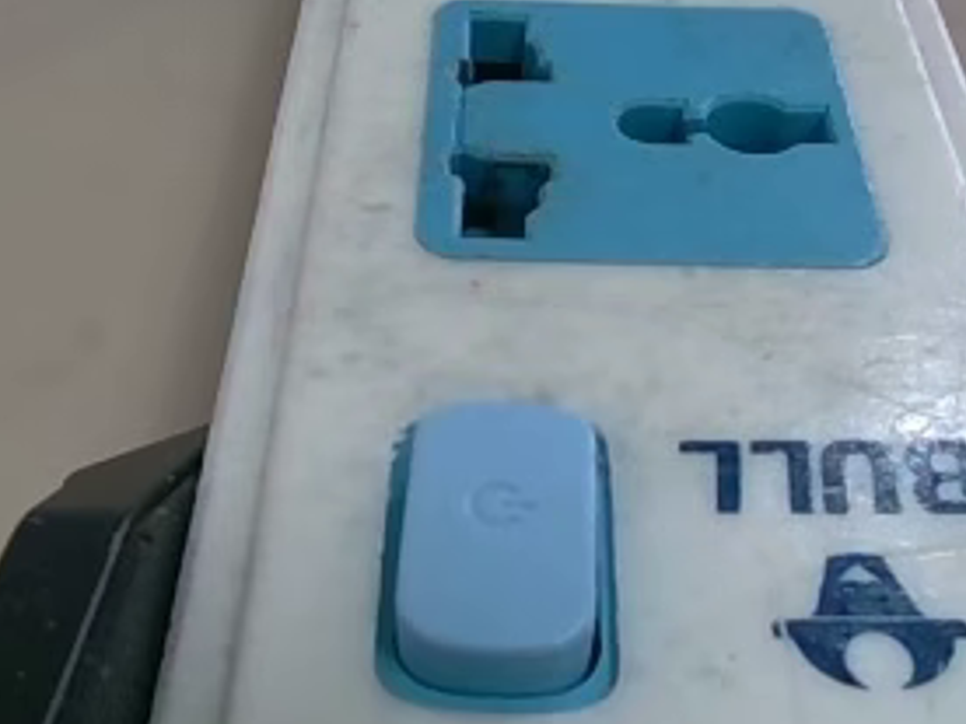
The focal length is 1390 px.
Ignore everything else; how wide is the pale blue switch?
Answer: 11 millimeters
